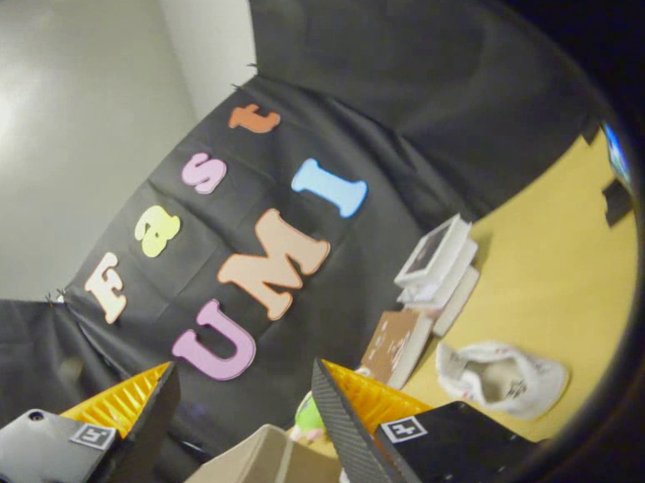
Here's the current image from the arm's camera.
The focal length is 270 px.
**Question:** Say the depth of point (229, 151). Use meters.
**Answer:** 1.226 meters.

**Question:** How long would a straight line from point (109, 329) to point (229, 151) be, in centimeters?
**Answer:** 117.6 centimeters.

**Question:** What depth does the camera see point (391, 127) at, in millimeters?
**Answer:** 1205 millimeters.

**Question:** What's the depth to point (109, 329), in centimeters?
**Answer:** 93.0 centimeters.

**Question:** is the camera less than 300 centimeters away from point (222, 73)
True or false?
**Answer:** True.

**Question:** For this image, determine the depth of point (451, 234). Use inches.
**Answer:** 22.7 inches.

